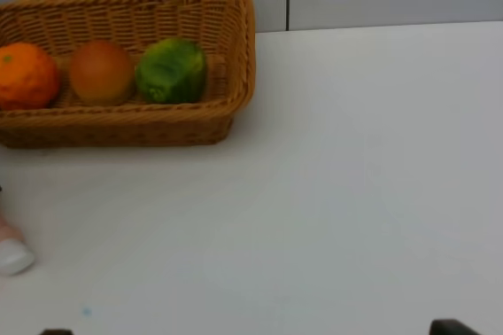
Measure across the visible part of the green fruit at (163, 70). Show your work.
True size ≈ 6.7 cm
Endpoints: (135, 70), (205, 70)
Size in the image = 205 - 135 = 70 px
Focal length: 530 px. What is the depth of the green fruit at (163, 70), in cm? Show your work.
Distance from the camera = focal length × true size / size in the image = 530 × 6.7 / 70 = 50.7 cm
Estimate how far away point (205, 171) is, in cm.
49.8
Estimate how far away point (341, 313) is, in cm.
39.6
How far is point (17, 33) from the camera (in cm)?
58.9
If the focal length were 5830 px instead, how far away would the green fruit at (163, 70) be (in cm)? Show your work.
Distance from the camera = focal length × true size / size in the image = 5830 × 6.7 / 70 = 558.0 cm
